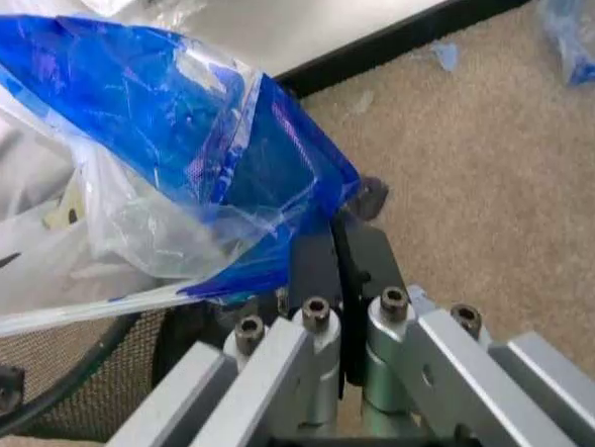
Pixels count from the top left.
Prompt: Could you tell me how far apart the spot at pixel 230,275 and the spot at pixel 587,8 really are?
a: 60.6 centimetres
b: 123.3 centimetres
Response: a

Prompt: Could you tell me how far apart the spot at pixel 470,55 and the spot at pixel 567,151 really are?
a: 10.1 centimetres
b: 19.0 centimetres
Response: b

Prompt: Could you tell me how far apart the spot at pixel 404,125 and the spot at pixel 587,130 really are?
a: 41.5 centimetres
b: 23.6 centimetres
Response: b

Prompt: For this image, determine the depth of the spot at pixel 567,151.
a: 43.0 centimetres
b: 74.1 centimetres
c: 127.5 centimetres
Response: a

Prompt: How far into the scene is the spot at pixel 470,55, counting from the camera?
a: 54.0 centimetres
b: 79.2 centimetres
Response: a

